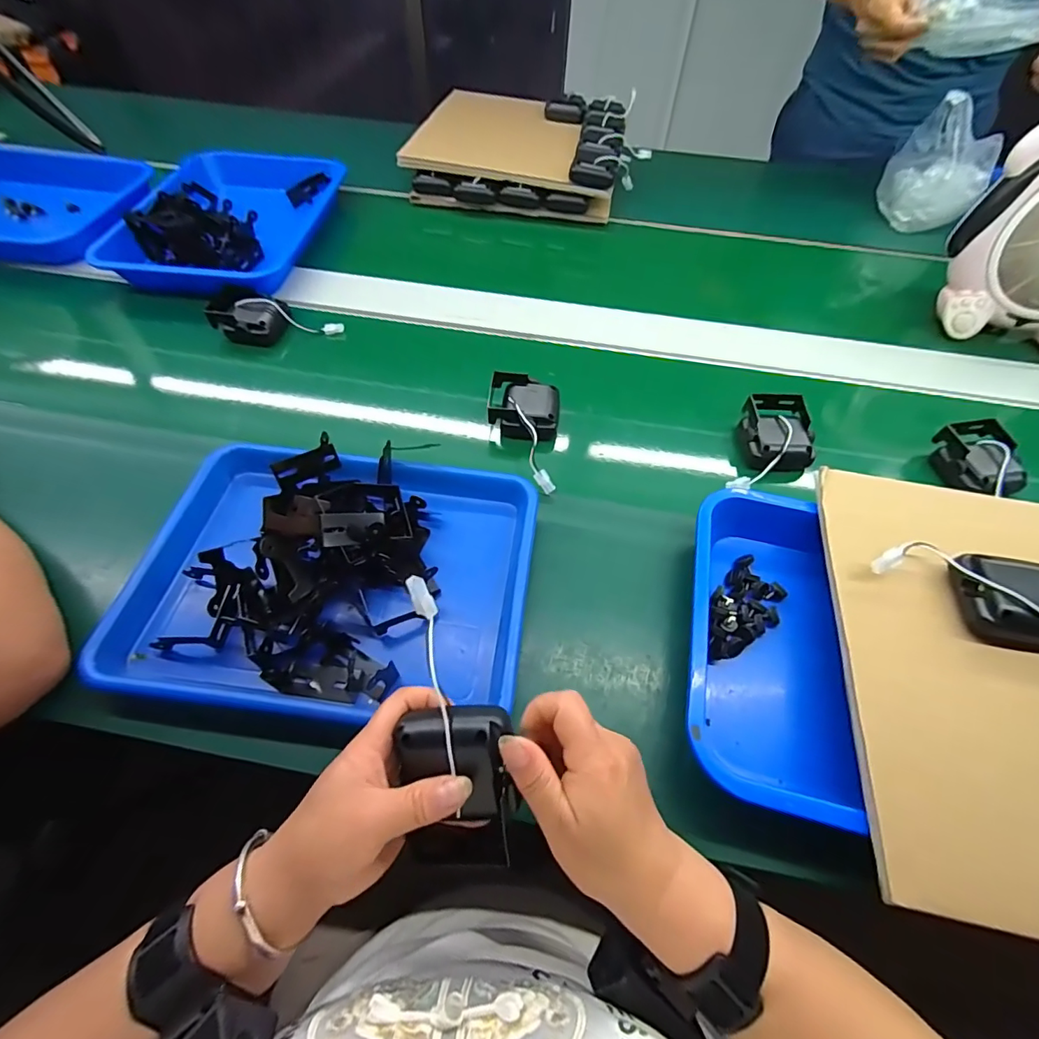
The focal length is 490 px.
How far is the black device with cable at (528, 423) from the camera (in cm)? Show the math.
Edge pixels: (549, 384), (544, 494)
Physical size ≈ 12.3 cm
Size in the image = √((549 - 544)² + (494 - 384)²) = 110 px
Depth = focal length · physical size / size in the image = 490 · 12.3 / 110 = 54.8 cm
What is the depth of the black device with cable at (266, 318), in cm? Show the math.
Edge pixels: (215, 296), (337, 337)
Physical size ≈ 16.5 cm
Size in the image = √((337 - 215)² + (337 - 296)²) = 129 px
Depth = focal length · physical size / size in the image = 490 · 16.5 / 129 = 62.7 cm
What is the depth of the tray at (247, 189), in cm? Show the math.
Edge pixels: (86, 260), (344, 168)
Physical size ≈ 41.8 cm
Size in the image = √((344 - 86)² + (260 - 168)²) = 274 px
Depth = focal length · physical size / size in the image = 490 · 41.8 / 274 = 74.8 cm
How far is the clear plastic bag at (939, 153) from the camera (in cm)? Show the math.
Edge pixels: (972, 105), (877, 209)
Physical size ≈ 22.4 cm
Size in the image = √((972 - 877)² + (209 - 105)²) = 141 px
Depth = focal length · physical size / size in the image = 490 · 22.4 / 141 = 77.8 cm
